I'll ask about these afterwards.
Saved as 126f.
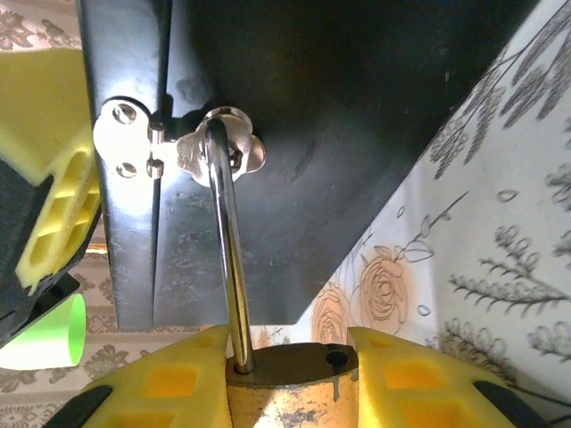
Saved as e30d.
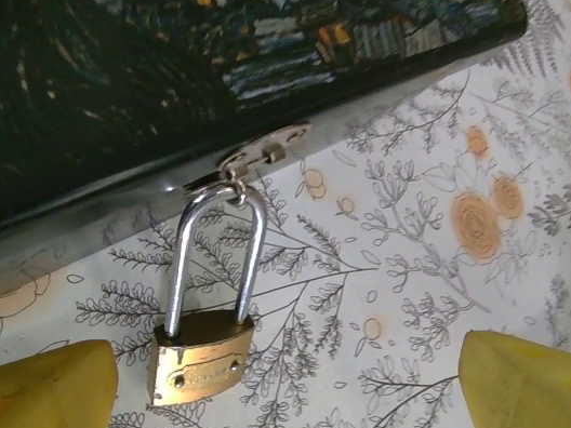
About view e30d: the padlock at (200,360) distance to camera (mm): 121
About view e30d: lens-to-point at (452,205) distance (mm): 229
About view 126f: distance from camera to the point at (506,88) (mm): 75
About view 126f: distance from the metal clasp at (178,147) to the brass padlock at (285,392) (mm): 59
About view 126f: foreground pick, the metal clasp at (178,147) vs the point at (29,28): metal clasp at (178,147)
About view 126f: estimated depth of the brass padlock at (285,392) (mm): 73
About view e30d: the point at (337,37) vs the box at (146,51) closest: box at (146,51)
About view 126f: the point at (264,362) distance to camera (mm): 83
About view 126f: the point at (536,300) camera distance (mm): 65
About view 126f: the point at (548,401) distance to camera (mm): 61
